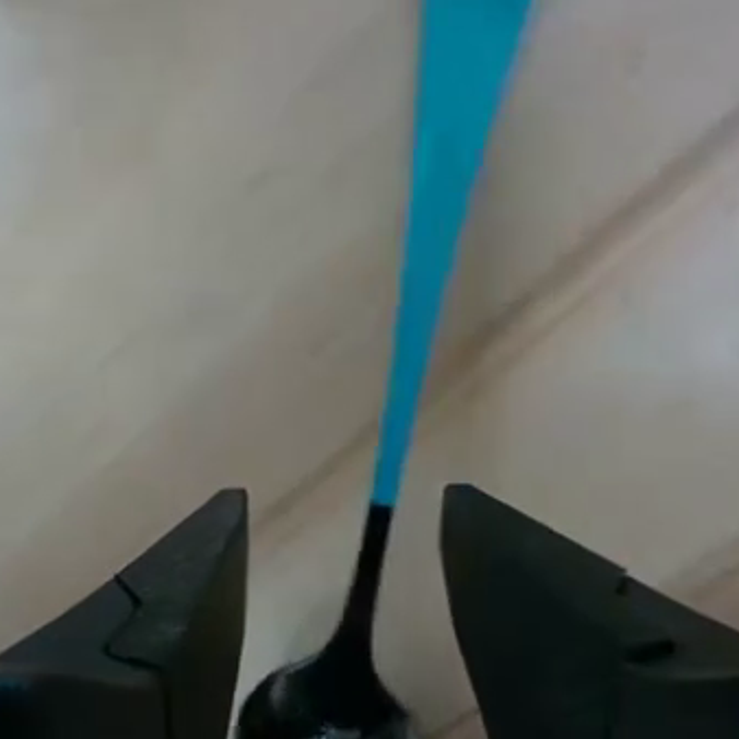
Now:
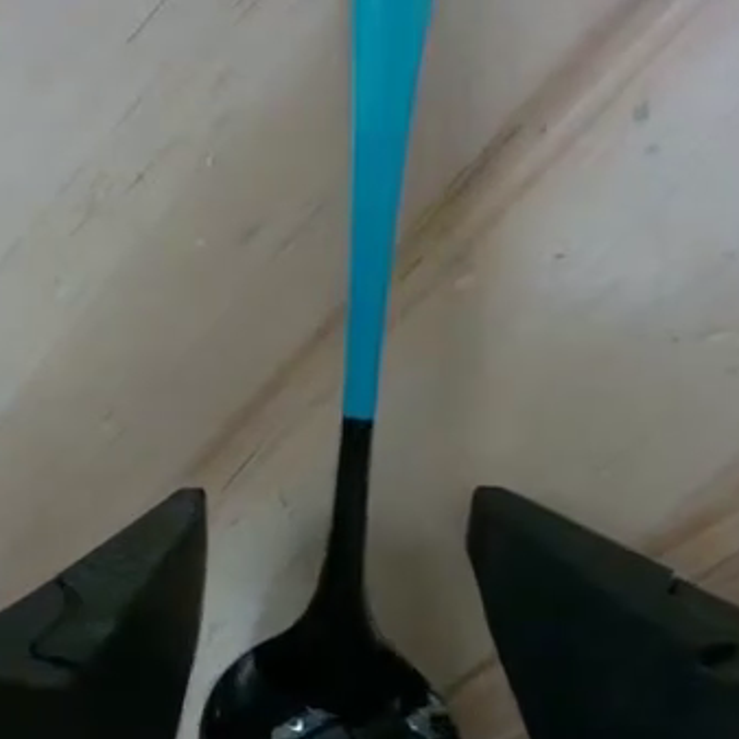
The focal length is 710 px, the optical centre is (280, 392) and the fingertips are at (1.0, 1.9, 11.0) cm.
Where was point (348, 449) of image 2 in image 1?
[372, 526]
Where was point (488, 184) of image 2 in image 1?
[504, 338]
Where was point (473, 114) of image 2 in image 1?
[497, 282]
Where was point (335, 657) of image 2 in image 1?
[346, 680]
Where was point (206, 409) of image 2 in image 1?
[269, 482]
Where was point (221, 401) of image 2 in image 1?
[282, 477]
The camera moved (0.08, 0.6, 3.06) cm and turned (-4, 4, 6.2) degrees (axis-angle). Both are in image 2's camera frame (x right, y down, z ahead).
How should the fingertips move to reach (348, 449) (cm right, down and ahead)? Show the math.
In image 1: (372, 526)
Lens distortion: small
Corrected for the turn = (372, 526) rotated by (4, -4, -6.2) degrees = (332, 467)
Shift in y = 467 - 449 = 18 px
Pixels from centre = 467 - 392 = 75 px
Depth = (focal length * move down - pixels from centre * move ahead) / shift = (710 * 0.6 - 75 * 3.06) / 18 = (426 - 229.5) / 18 = 196.5 / 18 = 10.9 cm
Right of the camera = (x - centre x) * depth / focal length = (348 - 280) * 10.9 / 710 = 1.0 cm
Down from the camera = (y - centre y) * depth / focal length = (449 - 392) * 10.9 / 710 = 0.9 cm
From the fingertips = (right, down, depth) - fingertips = (1.0, 0.9, 10.9) - (1.0, 1.9, 11.0) = (0.0, -1.0, -0.1) cm
Would closing now pinch that exact spot? yes
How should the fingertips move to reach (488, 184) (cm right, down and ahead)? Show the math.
In image 1: (504, 338)
Lens distortion: small
Corrected for the turn = (504, 338) rotated by (4, -4, -6.2) degrees = (443, 268)
Shift in y = 268 - 184 = 84 px
Pixels from centre = 268 - 392 = -124 px
Depth = (focal length * move down - pixels from centre * move ahead) / shift = (710 * 0.6 - (-124) * 3.06) / 84 = (426 - (-379.44)) / 84 = 805.44 / 84 = 9.6 cm
Right of the camera = (x - centre x) * depth / focal length = (488 - 280) * 9.6 / 710 = 2.8 cm
Down from the camera = (y - centre y) * depth / focal length = (184 - 392) * 9.6 / 710 = -2.8 cm
From the fingertips = (right, down, depth) - fingertips = (2.8, -2.8, 9.6) - (1.0, 1.9, 11.0) = (1.8, -4.7, -1.4) cm
Would closing now pinch that exact spot? no
